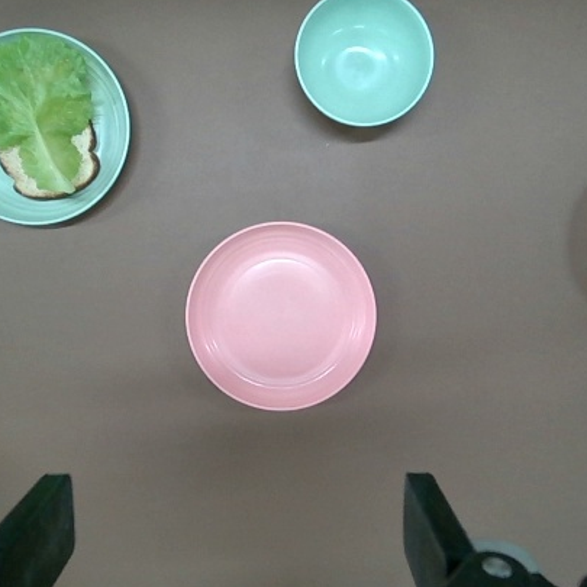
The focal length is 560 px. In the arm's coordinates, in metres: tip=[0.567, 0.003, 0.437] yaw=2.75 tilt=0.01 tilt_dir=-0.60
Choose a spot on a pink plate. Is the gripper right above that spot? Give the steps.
Pink plate: at (281, 310)
Spot straight below the gripper: (269, 297)
Error right in the image ≈ 0.012 m
Error up in the image ≈ -0.014 m
Image right, in the arm's axes = (cos(yaw), sin(yaw)) = (cos(2.75), sin(2.75)) = (-0.924, 0.382)
Image up, in the arm's axes = (-sin(yaw), cos(yaw)) = (-0.382, -0.924)
Move = error right · image right + error up · image up = 0.012 · (-0.924, 0.382) + (-0.014) · (-0.382, -0.924) = (-0.006, 0.018) m
Goal = tip + move = (0.567, 0.003) + (-0.006, 0.018) = (0.561, 0.021) m
Distance to move = √((-0.006)² + 0.018²) = 0.019 m
Lined up (within 0.02 m)? 0.019 < 0.02, so yes
